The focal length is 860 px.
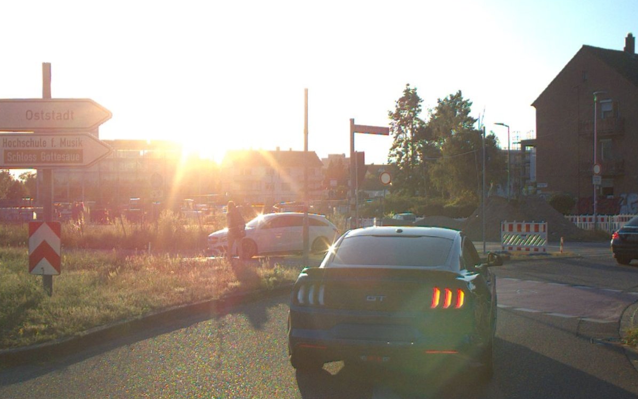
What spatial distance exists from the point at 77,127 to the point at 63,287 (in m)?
3.38

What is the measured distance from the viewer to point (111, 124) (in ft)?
41.9

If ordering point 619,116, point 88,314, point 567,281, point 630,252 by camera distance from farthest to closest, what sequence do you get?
point 619,116 > point 630,252 > point 567,281 > point 88,314

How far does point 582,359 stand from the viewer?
9.60 metres

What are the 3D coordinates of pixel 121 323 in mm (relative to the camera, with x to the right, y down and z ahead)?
(-2539, 1508, 11027)

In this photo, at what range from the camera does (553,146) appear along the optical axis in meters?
67.3

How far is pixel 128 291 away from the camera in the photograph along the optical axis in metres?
14.2

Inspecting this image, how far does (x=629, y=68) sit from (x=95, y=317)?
61011 mm

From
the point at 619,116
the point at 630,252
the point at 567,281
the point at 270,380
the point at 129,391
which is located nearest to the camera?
the point at 129,391

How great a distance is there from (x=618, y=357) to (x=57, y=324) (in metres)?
6.73

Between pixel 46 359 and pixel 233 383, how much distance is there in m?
2.11

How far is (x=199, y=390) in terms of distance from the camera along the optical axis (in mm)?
7879

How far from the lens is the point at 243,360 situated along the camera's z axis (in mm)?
9387

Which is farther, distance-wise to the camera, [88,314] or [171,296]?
[171,296]

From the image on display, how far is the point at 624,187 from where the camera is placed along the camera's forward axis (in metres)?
62.1

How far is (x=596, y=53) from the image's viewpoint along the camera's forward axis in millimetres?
65496

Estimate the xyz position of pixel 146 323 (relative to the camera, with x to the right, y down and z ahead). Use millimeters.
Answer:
(-2259, 1543, 11232)

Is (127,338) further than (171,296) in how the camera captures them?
No

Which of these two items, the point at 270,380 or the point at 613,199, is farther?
the point at 613,199

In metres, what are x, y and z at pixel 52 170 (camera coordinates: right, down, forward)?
(-3.93, -0.41, 12.72)

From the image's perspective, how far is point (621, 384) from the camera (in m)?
8.21

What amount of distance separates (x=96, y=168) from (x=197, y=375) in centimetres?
513

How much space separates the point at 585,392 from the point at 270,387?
289 cm
